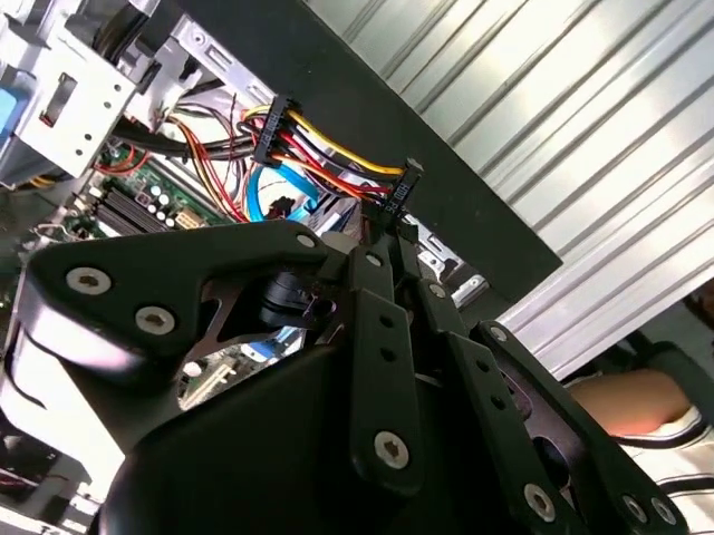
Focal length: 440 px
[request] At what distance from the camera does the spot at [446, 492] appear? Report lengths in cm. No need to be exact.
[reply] 7 cm.
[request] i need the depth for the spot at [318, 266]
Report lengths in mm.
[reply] 111 mm.
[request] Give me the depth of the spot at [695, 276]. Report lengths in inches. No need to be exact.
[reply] 17 in.
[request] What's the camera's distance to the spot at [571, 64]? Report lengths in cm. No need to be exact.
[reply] 34 cm.
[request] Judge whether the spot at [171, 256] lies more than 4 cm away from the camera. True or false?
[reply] True.
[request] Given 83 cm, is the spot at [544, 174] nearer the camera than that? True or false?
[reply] True.
